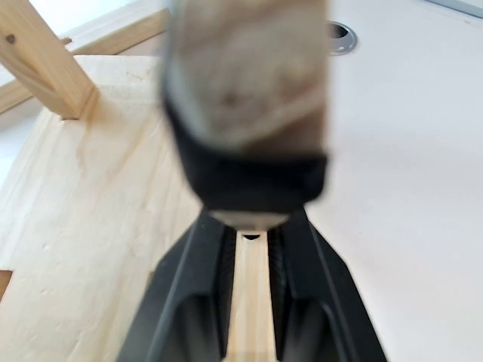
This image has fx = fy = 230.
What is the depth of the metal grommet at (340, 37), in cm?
24.7
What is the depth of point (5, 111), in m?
0.20
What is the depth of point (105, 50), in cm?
21.9
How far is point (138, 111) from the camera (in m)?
0.18
